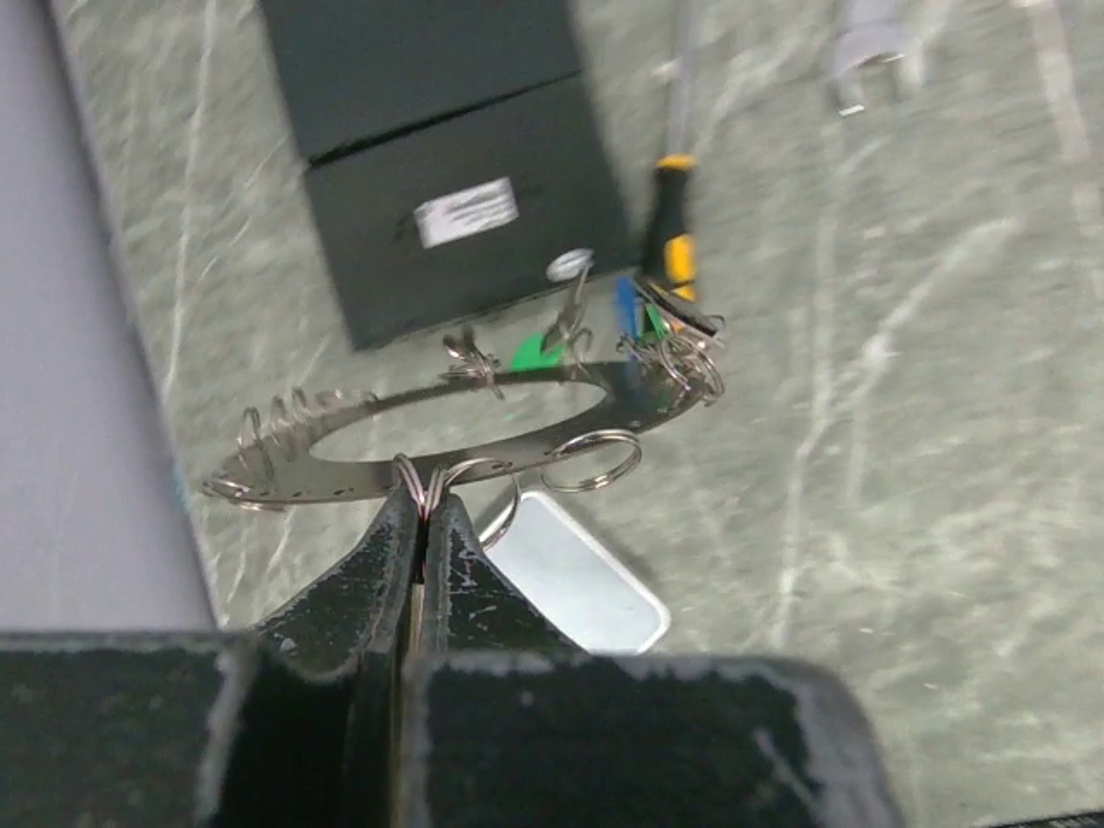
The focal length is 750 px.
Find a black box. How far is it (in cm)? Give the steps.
Pixel: (461, 185)
Edges: (306, 177), (589, 97)
Size in pixels = sqrt((589 - 306)^2 + (177 - 97)^2) = 294 px
Physical size ≈ 15.2 cm
Distance = focal length * physical size / size in pixels = 750 * 15.2 / 294 = 38.8 cm
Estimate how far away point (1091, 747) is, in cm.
38.6
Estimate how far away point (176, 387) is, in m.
0.44
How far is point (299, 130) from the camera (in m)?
0.39
